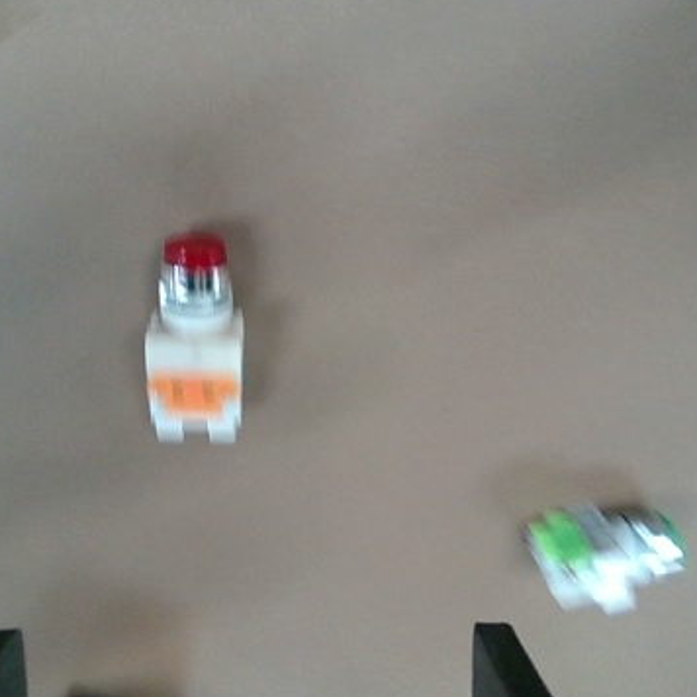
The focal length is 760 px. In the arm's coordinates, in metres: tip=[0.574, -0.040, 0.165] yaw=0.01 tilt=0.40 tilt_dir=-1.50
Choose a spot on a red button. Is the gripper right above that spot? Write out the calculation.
Red button: pixel (196, 341)
Where the gripper would land: (264, 319)
Offset right in the image: about -0.025 m
Offset up in the image: about 0.003 m
Image right, in the arm's axes = (cos(yaw), sin(yaw)) = (cos(0.01), sin(0.01)) = (1.000, 0.010)
Image up, in the arm's axes = (-sin(yaw), cos(yaw)) = (-0.010, 1.000)
Move = offset right * image right + offset up * image up = -0.025 * (1.000, 0.010) + 0.003 * (-0.010, 1.000) = (-0.025, 0.003) m
New position = tip + move = (0.574, -0.040) + (-0.025, 0.003) = (0.549, -0.037) m
Length of the move = sqrt((-0.025)^2 + 0.003^2) = 0.025 m
Lined up (within 0.02 m)? 0.025 >= 0.02, so no
